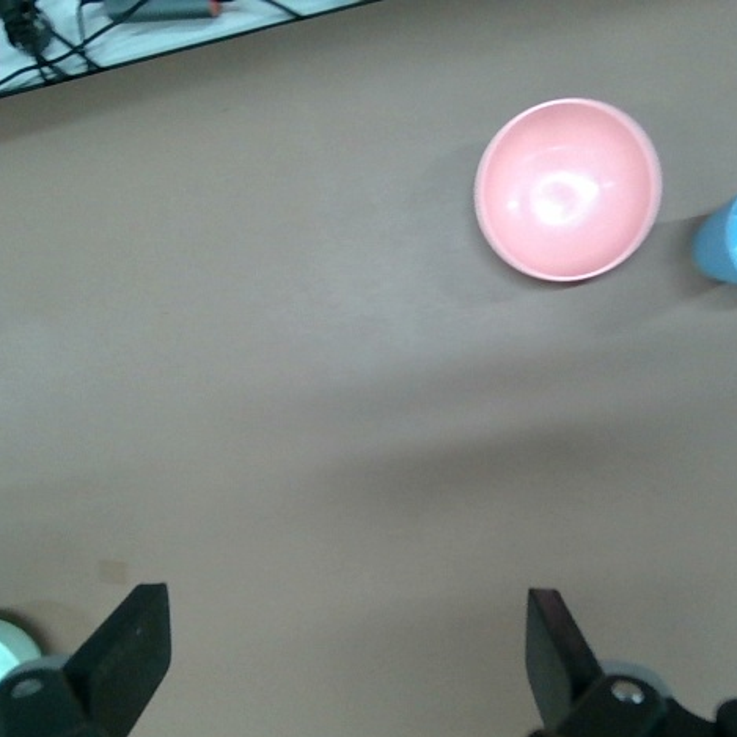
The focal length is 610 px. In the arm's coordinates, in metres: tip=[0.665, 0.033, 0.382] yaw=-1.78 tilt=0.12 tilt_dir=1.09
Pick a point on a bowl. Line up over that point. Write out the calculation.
Bowl: at (569, 176)
Going straight down, the gripper lands at: (428, 410)
Gap right in the picture ~ 0.119 m
Gap up in the picture ~ 0.197 m
Picture right, in the arm's axes = (cos(yaw), sin(yaw)) = (cos(-1.78), sin(-1.78)) = (-0.208, -0.978)
Picture up, in the arm's axes = (-sin(yaw), cos(yaw)) = (0.978, -0.208)
Move = gap right * picture right + gap up * picture up = 0.119 * (-0.208, -0.978) + 0.197 * (0.978, -0.208) = (0.168, -0.157) m
Target = tip + move = (0.665, 0.033) + (0.168, -0.157) = (0.833, -0.124) m
Length of the move = sqrt(0.168**2 + (-0.157)**2) = 0.230 m
Lined up to begin with (within 0.02 m)? 0.230 >= 0.02, so no
